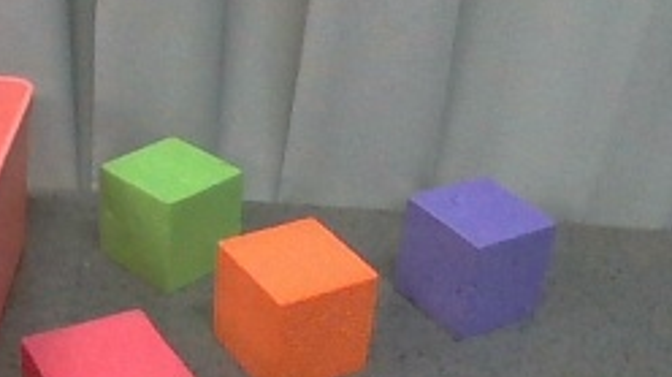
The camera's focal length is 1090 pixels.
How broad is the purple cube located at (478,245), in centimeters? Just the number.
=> 8.3
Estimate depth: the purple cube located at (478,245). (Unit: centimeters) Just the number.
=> 57.3
